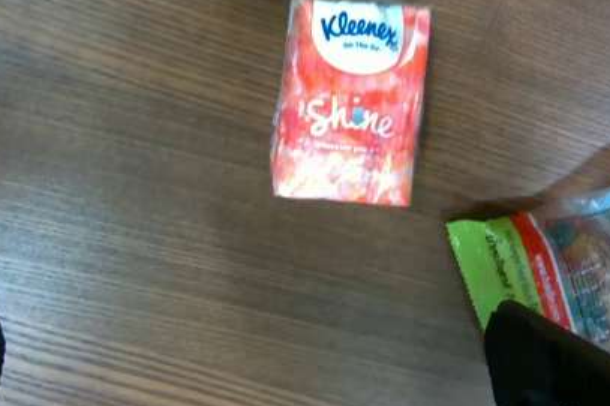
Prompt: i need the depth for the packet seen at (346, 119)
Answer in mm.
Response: Around 176 millimetres.

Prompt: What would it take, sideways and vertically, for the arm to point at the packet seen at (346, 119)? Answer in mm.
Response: The move is 37 millimetres to the right and 7 millimetres up.

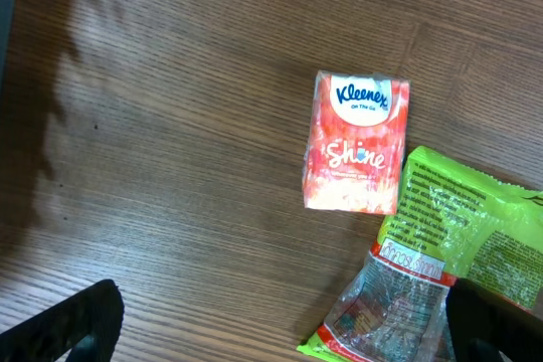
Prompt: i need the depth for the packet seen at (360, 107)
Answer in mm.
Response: Around 170 millimetres.

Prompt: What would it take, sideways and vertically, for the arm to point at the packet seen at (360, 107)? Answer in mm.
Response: The move is 39 millimetres to the right and 32 millimetres up.

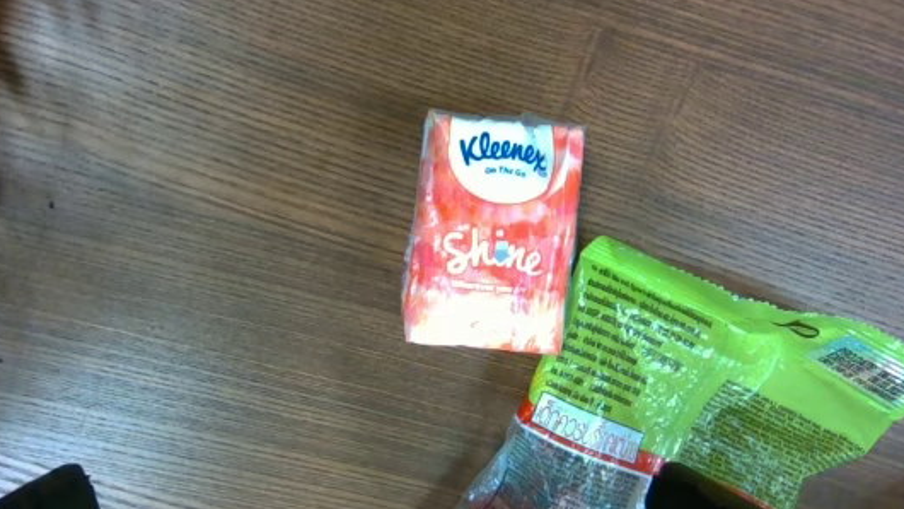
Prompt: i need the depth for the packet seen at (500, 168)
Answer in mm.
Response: Around 170 millimetres.

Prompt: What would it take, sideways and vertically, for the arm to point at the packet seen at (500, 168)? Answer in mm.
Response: The move is 39 millimetres to the right and 33 millimetres up.

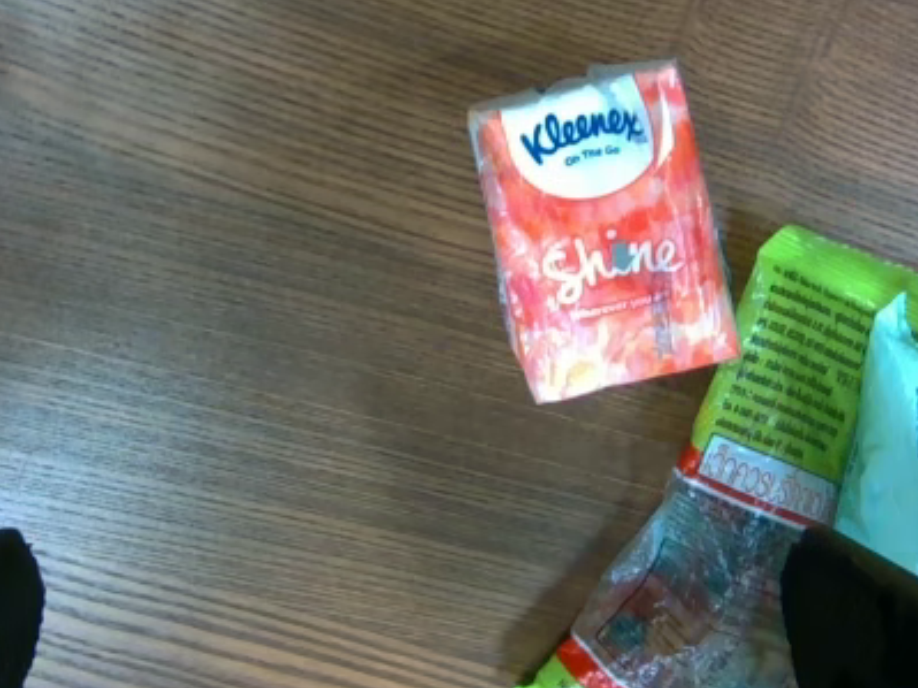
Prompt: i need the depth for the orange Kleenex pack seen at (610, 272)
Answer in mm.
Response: Around 179 millimetres.

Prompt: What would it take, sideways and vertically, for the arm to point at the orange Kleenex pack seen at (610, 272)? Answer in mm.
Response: The move is 47 millimetres to the right and 1 millimetre up.

